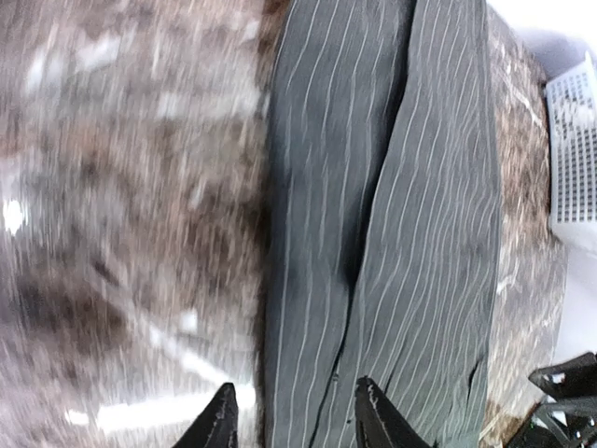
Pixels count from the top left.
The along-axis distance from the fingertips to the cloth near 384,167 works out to 122 millimetres.
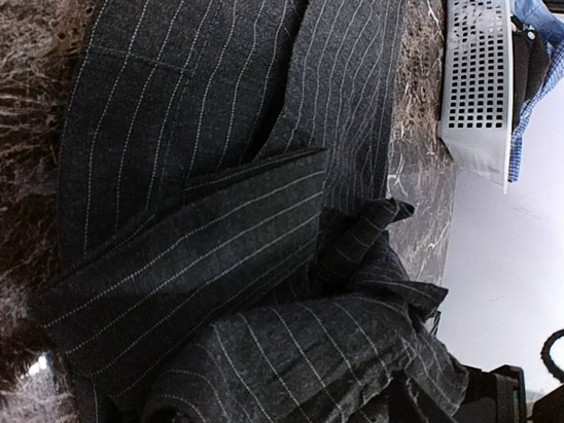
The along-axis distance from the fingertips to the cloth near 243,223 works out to 48 millimetres.
